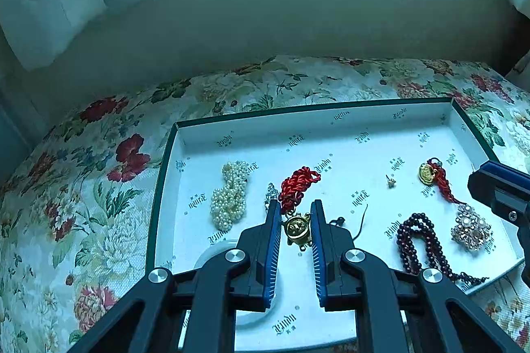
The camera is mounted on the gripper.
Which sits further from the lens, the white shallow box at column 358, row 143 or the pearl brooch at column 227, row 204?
the white shallow box

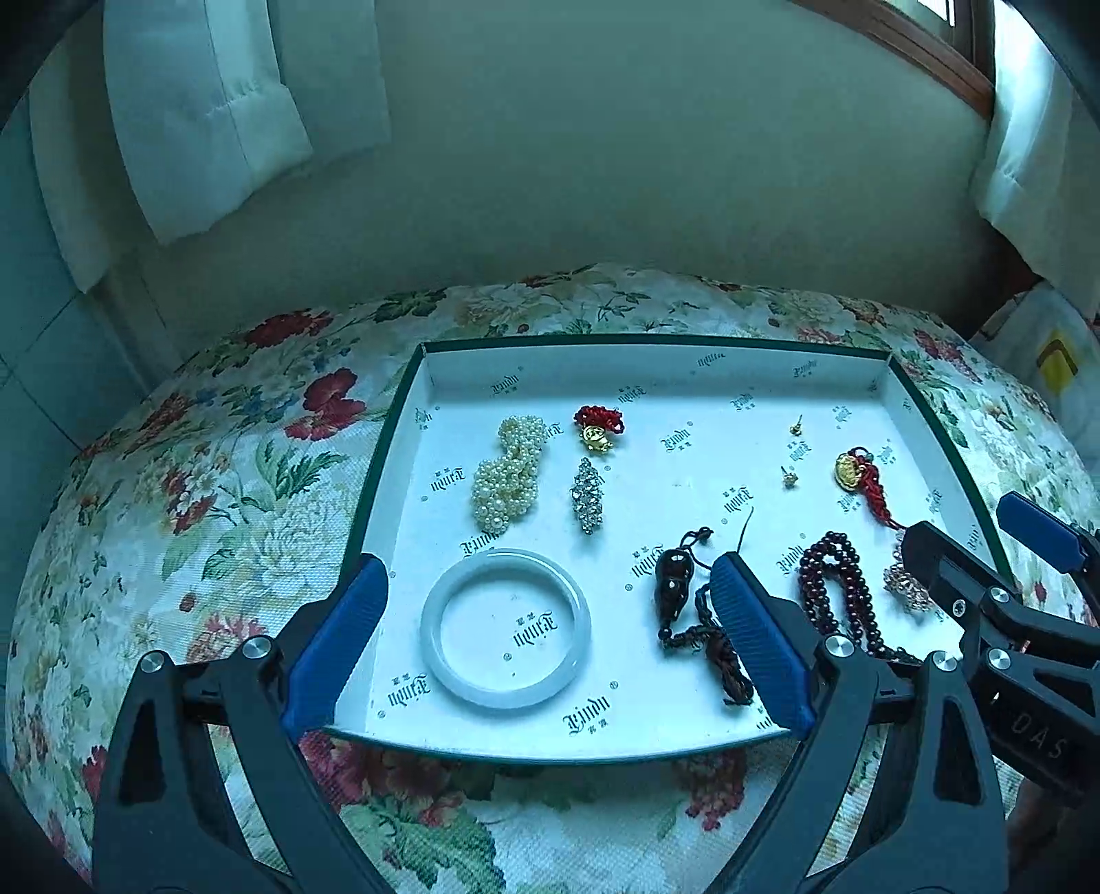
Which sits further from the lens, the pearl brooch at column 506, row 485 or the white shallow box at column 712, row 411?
the white shallow box

